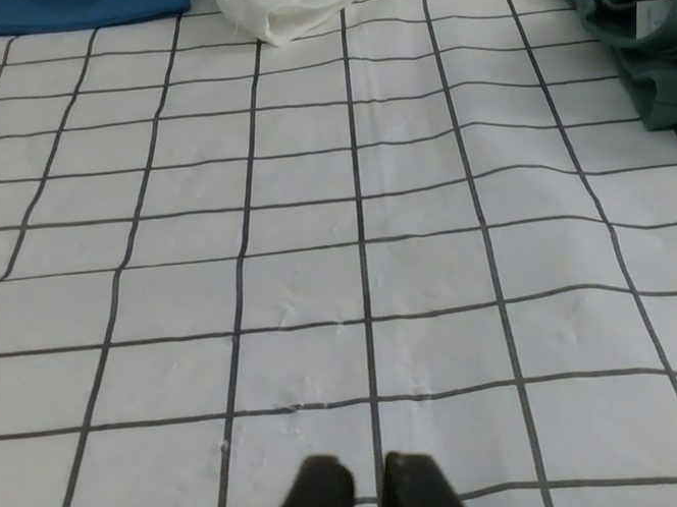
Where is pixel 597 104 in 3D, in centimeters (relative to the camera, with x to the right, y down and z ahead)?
(12.4, -7.1, 44.2)

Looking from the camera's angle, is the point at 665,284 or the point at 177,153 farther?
the point at 177,153

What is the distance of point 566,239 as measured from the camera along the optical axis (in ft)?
1.166

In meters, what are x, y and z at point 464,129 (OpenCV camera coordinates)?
(0.059, -0.058, 0.433)

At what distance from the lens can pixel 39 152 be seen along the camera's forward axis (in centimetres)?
45.1

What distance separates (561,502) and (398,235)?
14.1cm

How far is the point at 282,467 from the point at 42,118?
0.271 meters

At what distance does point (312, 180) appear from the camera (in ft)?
1.351

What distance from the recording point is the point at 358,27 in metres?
0.529

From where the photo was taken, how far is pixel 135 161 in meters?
0.437

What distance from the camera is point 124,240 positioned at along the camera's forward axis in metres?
0.387

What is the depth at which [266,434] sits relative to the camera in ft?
0.973

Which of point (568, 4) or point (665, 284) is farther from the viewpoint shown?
point (568, 4)

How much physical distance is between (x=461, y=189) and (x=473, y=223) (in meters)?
0.026

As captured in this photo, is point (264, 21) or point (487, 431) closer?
point (487, 431)

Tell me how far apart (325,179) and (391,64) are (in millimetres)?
111

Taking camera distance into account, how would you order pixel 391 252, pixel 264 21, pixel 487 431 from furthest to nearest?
pixel 264 21, pixel 391 252, pixel 487 431

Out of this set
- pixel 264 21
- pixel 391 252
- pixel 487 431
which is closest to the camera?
pixel 487 431

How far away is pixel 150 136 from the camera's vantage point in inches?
17.84

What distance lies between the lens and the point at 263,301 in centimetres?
34.9

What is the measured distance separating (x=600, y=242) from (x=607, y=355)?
6.2 centimetres

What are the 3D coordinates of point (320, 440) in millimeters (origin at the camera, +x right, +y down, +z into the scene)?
(-6, 60, 292)
